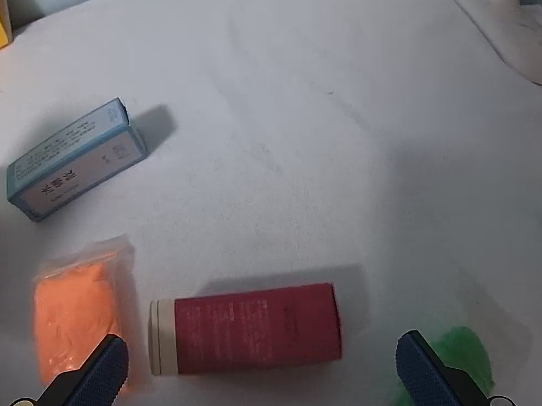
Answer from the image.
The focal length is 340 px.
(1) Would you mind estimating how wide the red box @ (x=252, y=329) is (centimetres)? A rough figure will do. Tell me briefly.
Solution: To grasp the red box @ (x=252, y=329), the gripper must open about 3cm.
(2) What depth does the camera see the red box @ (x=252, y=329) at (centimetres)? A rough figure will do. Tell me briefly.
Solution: In this image, the depth of the red box @ (x=252, y=329) is roughly 11cm.
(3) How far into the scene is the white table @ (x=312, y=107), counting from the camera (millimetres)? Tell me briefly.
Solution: The white table @ (x=312, y=107) appears at a camera distance of 179mm.
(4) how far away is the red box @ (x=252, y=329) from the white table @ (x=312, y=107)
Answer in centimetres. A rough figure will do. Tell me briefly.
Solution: Measured point to point, the white table @ (x=312, y=107) and the red box @ (x=252, y=329) are 13cm apart.
